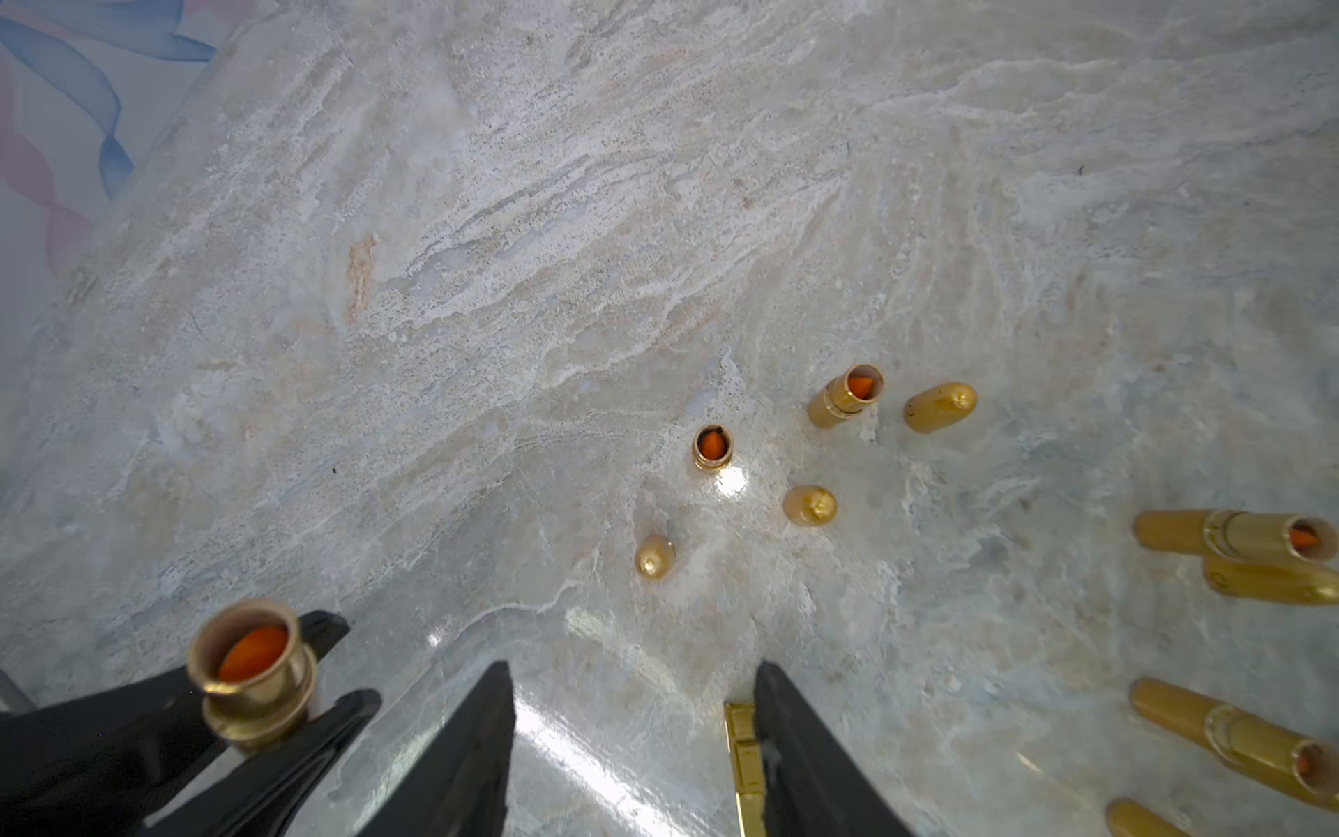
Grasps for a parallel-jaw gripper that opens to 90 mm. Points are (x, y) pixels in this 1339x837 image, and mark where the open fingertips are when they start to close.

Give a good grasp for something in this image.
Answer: [[907, 375], [944, 450]]

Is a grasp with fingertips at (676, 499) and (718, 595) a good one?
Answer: No

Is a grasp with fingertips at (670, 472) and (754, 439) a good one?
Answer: Yes

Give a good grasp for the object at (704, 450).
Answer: [[674, 438], [748, 467]]

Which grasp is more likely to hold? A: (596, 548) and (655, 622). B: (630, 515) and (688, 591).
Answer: B

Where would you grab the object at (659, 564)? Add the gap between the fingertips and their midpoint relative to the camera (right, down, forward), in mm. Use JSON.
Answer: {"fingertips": [[632, 526], [686, 581]], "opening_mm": 37, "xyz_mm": [9, 64, 240]}

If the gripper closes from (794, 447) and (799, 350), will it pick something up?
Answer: No

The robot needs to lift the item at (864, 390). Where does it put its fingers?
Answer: [[813, 365], [866, 436]]

